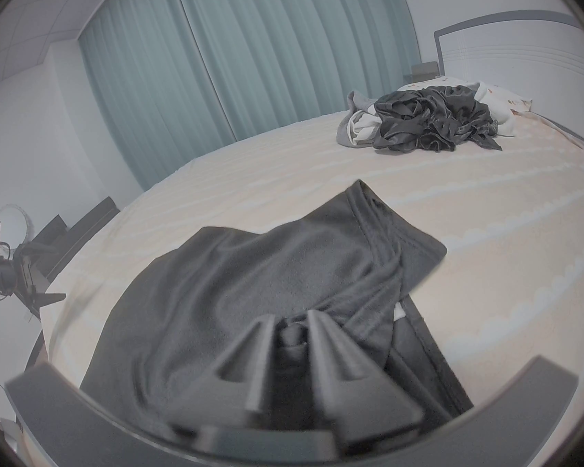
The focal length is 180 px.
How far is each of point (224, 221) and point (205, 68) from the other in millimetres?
1681

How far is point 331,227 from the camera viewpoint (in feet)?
0.557

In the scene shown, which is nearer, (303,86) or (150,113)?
(303,86)

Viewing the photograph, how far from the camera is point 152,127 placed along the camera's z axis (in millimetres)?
1373

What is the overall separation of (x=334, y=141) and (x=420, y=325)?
17.43 inches

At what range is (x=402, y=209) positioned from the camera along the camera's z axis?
0.167m

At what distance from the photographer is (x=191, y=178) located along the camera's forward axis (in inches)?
24.82

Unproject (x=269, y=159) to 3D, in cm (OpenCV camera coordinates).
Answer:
(-6.1, -20.2, 46.1)

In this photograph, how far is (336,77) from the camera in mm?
1054

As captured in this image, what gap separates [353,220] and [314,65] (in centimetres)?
150.8

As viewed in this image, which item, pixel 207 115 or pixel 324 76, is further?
pixel 207 115

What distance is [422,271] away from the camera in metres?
0.120

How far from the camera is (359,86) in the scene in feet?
3.524

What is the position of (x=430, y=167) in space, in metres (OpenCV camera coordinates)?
(0.202, -0.093, 0.209)

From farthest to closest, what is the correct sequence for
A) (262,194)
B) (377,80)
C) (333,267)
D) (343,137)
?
(377,80) → (343,137) → (262,194) → (333,267)

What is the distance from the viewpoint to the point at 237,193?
32.9 cm

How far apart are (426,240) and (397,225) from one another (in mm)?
28

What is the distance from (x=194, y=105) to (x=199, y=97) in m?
0.095

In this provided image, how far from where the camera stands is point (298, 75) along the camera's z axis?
1071 mm

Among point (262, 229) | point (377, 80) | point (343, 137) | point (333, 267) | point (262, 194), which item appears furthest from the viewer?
point (377, 80)

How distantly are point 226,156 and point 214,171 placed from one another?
0.772ft

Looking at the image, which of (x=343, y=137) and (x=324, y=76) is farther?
(x=324, y=76)

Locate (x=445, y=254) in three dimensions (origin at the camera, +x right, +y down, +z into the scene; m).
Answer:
(0.120, 0.018, 0.114)
